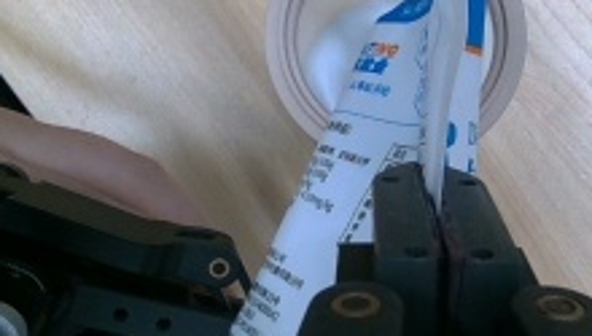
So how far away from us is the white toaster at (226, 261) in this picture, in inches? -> not in frame
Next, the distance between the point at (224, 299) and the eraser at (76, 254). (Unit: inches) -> no eraser in view
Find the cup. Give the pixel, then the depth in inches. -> (302, 6), 7.1 inches
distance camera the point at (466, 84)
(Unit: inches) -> 4.7 inches
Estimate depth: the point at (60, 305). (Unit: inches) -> 5.4 inches
